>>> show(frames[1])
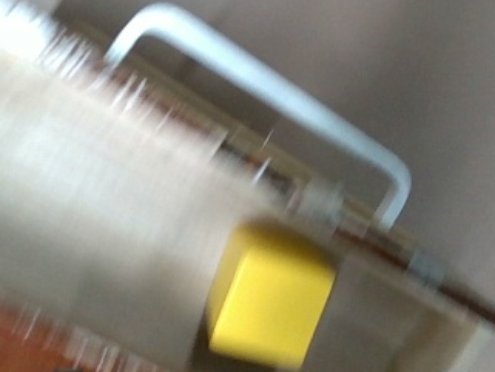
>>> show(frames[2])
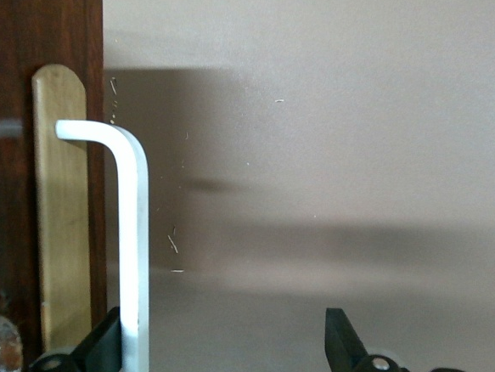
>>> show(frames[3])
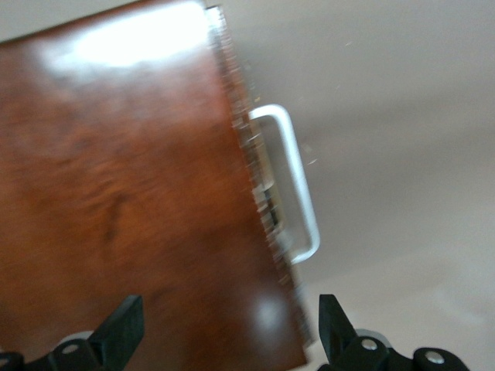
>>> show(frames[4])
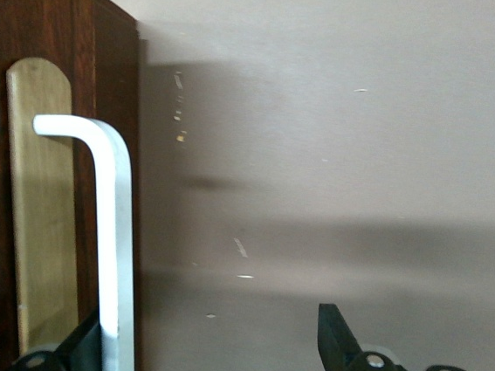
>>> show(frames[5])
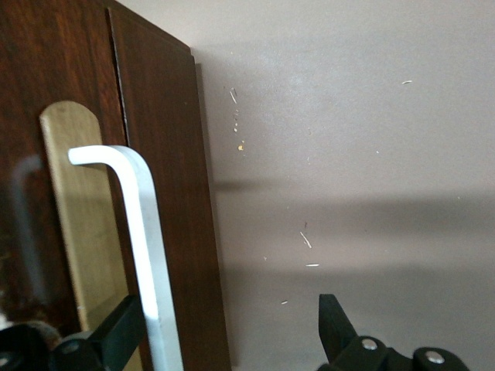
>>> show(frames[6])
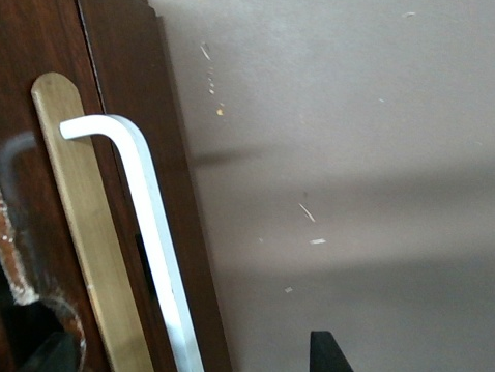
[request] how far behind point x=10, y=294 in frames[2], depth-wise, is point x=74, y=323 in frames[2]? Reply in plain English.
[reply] About 2.1 cm further away.
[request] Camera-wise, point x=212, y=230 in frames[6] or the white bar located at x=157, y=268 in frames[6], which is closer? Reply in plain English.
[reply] It's the white bar located at x=157, y=268 in frames[6].
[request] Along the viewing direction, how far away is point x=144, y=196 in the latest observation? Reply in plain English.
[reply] 16.0 cm.
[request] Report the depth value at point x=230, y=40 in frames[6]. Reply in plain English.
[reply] It's 29.0 cm away.
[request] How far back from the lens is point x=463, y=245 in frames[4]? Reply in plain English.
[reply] It's about 23.7 cm away.
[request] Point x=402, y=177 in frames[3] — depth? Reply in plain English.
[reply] That's 47.5 cm.
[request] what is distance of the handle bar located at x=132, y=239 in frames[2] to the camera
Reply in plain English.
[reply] The depth is 12.5 cm.
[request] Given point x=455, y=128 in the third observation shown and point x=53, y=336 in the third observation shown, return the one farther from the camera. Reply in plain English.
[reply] Looks like point x=455, y=128 in the third observation shown.
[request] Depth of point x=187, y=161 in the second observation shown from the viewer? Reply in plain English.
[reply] Estimated at 27.4 cm.
